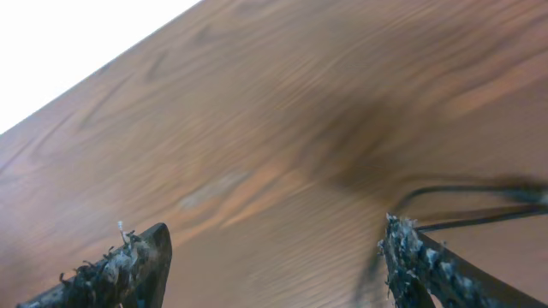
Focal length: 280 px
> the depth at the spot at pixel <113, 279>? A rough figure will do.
7 cm
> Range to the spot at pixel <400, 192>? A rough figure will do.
23 cm
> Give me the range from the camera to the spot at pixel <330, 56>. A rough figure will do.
30 cm
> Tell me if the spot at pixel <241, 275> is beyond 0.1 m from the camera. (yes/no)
Yes
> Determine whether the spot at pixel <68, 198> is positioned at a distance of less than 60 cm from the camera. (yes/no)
Yes
